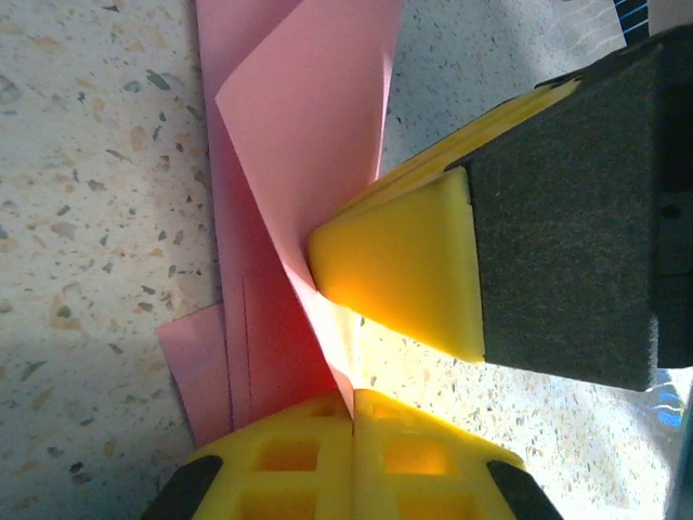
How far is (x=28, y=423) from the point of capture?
0.209 feet

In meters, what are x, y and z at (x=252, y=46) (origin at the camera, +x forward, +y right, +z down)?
(0.108, -0.024, -0.055)

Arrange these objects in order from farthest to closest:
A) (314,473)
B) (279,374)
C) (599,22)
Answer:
(599,22) > (279,374) > (314,473)

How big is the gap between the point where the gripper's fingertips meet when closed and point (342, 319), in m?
0.022

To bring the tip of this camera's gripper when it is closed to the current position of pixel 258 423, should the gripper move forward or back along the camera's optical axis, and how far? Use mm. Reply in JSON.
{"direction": "back", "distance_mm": 19}

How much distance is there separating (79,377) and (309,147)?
0.070 m

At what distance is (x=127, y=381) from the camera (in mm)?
74

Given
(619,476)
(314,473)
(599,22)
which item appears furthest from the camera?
(599,22)

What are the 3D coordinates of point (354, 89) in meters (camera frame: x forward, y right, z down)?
(0.123, 0.002, -0.050)

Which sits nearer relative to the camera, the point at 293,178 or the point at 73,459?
the point at 73,459

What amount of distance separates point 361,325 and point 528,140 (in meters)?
0.066

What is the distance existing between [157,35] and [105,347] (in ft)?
0.219

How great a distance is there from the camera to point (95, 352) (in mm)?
71

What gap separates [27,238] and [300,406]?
2.16 inches

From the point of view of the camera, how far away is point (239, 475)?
6.0 cm

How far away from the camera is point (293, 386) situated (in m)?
0.094

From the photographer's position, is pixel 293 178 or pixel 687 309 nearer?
pixel 687 309

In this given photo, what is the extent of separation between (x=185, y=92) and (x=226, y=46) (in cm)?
1.9

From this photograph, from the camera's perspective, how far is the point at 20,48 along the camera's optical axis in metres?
0.073

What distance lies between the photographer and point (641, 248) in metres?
0.070

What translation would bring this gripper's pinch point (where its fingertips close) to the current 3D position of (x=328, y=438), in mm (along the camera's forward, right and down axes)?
(-23, -4, -5)

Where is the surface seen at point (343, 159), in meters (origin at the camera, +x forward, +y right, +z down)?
(0.112, -0.001, -0.027)

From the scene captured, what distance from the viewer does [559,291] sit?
0.072m

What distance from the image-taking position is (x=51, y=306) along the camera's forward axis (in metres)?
0.069

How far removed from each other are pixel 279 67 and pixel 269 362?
73 mm

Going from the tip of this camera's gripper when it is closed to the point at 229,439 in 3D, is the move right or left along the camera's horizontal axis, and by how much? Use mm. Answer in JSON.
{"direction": "left", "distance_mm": 21}

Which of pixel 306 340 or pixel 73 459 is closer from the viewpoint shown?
pixel 73 459
